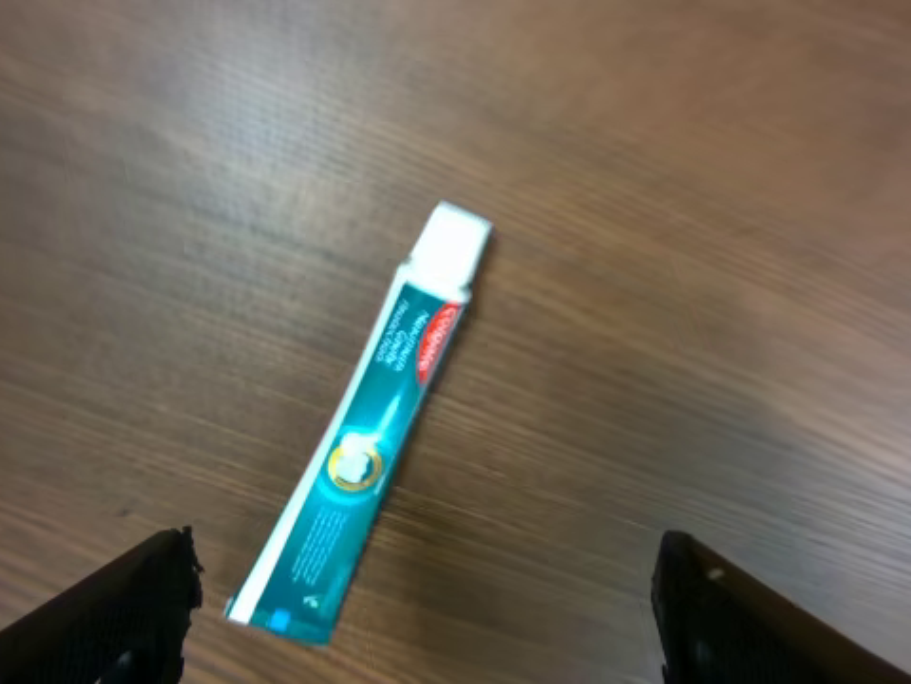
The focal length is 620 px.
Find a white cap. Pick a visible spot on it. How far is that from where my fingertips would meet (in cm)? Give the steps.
Where the fingertips would meet: pixel (421, 562), depth ≈ 9.5 cm
White cap: pixel (446, 255), depth ≈ 16.4 cm
Forward = object depth - fingertip depth = 16.4 - 9.5 = 6.9 cm
Right of the fingertips ≈ 0.6 cm
Down from the fingertips ≈ -5.7 cm
Total distance = √(forward² + right² + down²) = √(6.9² + 0.6² + (-5.7)²) = 9.0 cm
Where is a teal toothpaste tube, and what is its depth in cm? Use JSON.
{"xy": [285, 601], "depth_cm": 19.3}
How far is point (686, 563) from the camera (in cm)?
8.4
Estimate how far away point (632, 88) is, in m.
0.18
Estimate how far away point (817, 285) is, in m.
0.18
